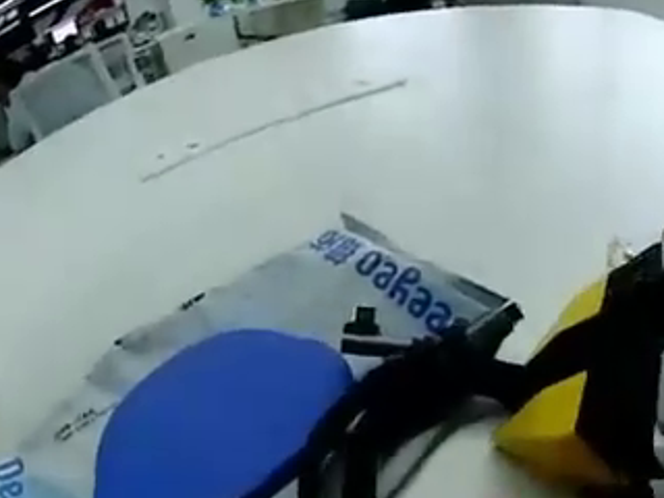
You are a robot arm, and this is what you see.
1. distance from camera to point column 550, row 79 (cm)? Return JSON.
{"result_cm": 43.6}
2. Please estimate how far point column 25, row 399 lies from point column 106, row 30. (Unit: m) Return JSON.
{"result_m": 6.189}
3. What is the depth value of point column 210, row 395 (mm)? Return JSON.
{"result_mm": 152}
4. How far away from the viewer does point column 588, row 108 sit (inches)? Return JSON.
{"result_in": 14.0}
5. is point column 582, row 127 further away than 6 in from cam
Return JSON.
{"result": true}
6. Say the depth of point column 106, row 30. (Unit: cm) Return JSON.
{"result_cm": 475.8}
